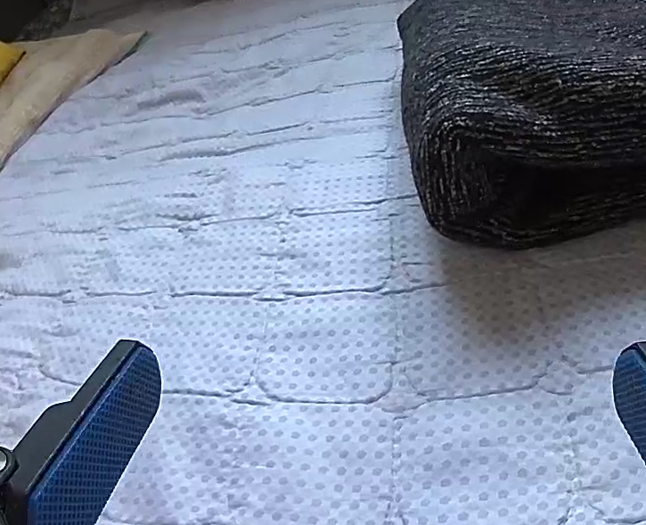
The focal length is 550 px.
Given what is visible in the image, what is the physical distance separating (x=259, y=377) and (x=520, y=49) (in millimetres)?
226

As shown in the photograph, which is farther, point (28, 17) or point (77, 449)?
point (28, 17)

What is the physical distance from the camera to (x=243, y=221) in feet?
1.245

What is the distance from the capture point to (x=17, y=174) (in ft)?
1.813

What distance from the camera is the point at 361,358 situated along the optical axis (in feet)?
0.889

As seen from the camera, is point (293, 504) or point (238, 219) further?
point (238, 219)

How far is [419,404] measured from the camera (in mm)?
243

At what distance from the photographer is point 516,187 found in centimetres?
27.7

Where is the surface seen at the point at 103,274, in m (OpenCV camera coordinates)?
(-0.155, 0.012, 0.366)

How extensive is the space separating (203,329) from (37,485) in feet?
0.781

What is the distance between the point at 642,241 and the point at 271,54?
1.573 feet

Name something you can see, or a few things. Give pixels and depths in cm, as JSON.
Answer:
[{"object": "dark grey knitted garment", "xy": [596, 111], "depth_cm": 23.7}, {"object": "white dotted quilt", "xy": [311, 343], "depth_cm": 28.6}]

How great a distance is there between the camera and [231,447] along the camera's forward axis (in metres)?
0.247

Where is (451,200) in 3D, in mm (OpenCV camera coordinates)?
(67, -32, 280)

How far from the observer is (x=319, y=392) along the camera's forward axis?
0.262m

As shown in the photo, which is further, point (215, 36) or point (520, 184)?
point (215, 36)

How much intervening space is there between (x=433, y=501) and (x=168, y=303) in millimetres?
202

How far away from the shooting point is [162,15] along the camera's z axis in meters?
0.853
